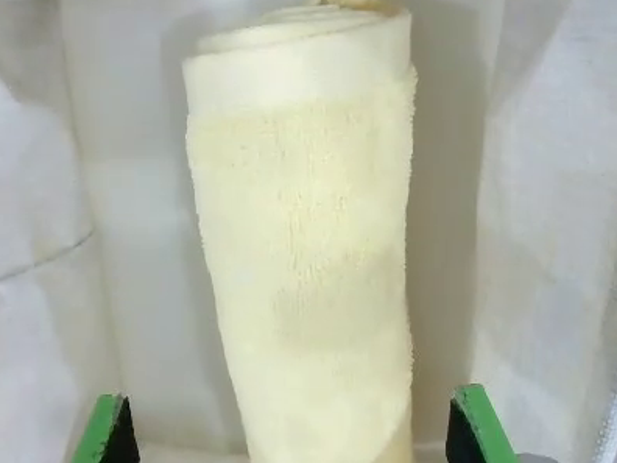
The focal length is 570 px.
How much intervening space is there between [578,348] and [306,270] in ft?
0.29

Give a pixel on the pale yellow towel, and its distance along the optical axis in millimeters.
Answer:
(306,287), 184 millimeters

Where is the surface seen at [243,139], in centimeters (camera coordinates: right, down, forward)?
(-1.9, -2.7, 16.5)

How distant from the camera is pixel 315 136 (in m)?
0.16

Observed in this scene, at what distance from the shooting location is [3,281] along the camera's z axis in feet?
0.64

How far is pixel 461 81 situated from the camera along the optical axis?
0.719 feet

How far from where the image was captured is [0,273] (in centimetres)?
19.2

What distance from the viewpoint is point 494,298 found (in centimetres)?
22.4

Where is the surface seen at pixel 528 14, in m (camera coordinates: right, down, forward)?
(0.076, -0.075, 0.176)

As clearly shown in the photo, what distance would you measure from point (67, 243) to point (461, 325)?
0.599ft

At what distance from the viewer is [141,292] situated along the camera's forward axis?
10.52 inches

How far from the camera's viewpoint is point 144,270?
0.864ft

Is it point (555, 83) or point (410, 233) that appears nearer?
point (555, 83)

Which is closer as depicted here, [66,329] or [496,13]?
[496,13]

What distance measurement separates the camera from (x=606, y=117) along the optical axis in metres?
0.12

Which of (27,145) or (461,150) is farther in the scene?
(461,150)

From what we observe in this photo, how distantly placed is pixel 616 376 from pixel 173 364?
21.6cm

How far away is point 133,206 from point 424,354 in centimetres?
15.5
